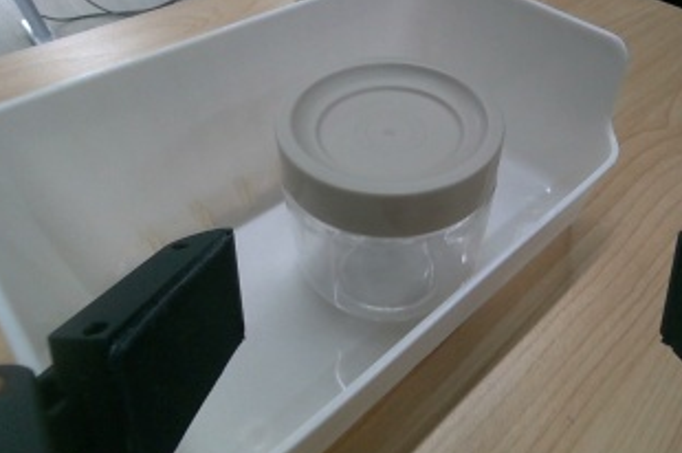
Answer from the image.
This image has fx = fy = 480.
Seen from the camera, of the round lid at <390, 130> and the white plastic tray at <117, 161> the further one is the white plastic tray.
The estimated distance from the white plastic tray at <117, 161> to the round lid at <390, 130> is 12cm.
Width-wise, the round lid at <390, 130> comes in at 7cm.
